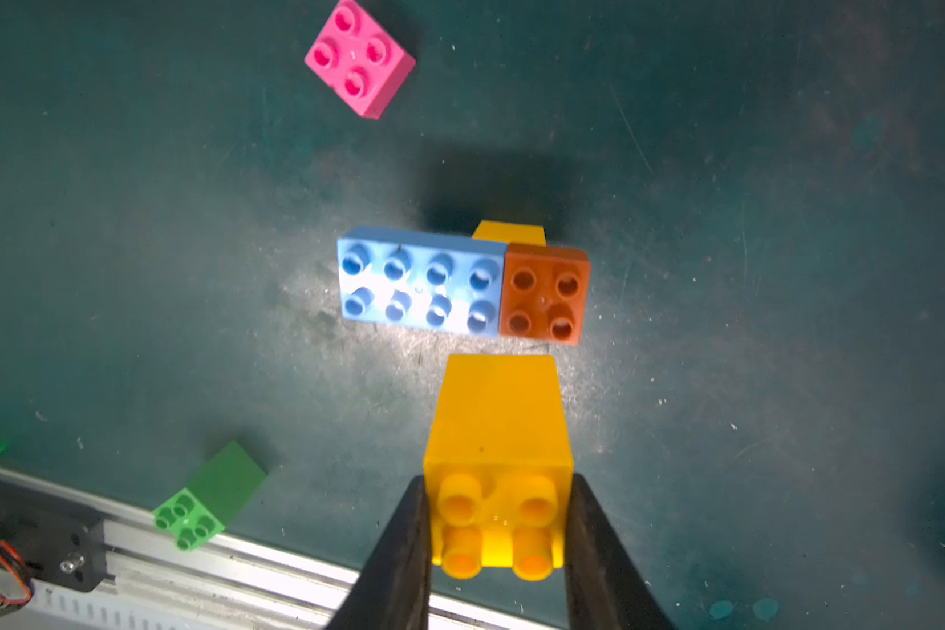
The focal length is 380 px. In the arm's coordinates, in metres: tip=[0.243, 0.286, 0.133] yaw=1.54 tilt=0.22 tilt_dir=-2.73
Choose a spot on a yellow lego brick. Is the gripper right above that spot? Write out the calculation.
Yellow lego brick: at (498, 448)
Where the gripper would land: (489, 500)
Gap right in the image ≈ 0.002 m
Gap up in the image ≈ 0.020 m
Image right, in the arm's axes = (cos(yaw), sin(yaw)) = (cos(1.54), sin(1.54)) = (0.031, 1.000)
Image up, in the arm's axes = (-sin(yaw), cos(yaw)) = (-1.000, 0.031)
Move = gap right × image right + gap up × image up = 0.002 × (0.031, 1.000) + 0.020 × (-1.000, 0.031) = (-0.020, 0.003) m
Target = tip + move = (0.243, 0.286) + (-0.020, 0.003) = (0.223, 0.289) m
Distance to move = √((-0.020)² + 0.003²) = 0.02022 m
Lined up (within 0.02 m)? 0.02022 ≥ 0.02, so no
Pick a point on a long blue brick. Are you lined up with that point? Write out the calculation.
Long blue brick: at (419, 279)
Where the gripper would land: (489, 500)
Gap right in the image ≈ -0.033 m
Gap up in the image ≈ 0.036 m
Image right, in the arm's axes = (cos(yaw), sin(yaw)) = (cos(1.54), sin(1.54)) = (0.031, 1.000)
Image up, in the arm's axes = (-sin(yaw), cos(yaw)) = (-1.000, 0.031)
Move = gap right × image right + gap up × image up = -0.033 × (0.031, 1.000) + 0.036 × (-1.000, 0.031) = (-0.037, -0.032) m
Target = tip + move = (0.243, 0.286) + (-0.037, -0.032) = (0.206, 0.254) m
Distance to move = √((-0.037)² + (-0.032)²) = 0.049 m
Lined up (within 0.02 m)? 0.049 ≥ 0.02, so no
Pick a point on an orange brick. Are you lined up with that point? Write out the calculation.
Orange brick: at (545, 298)
Where the gripper would land: (489, 500)
Gap right in the image ≈ 0.015 m
Gap up in the image ≈ 0.029 m
Image right, in the arm's axes = (cos(yaw), sin(yaw)) = (cos(1.54), sin(1.54)) = (0.031, 1.000)
Image up, in the arm's axes = (-sin(yaw), cos(yaw)) = (-1.000, 0.031)
Move = gap right × image right + gap up × image up = 0.015 × (0.031, 1.000) + 0.029 × (-1.000, 0.031) = (-0.029, 0.016) m
Target = tip + move = (0.243, 0.286) + (-0.029, 0.016) = (0.214, 0.302) m
Distance to move = √((-0.029)² + 0.016²) = 0.033 m
Lined up (within 0.02 m)? 0.033 ≥ 0.02, so no
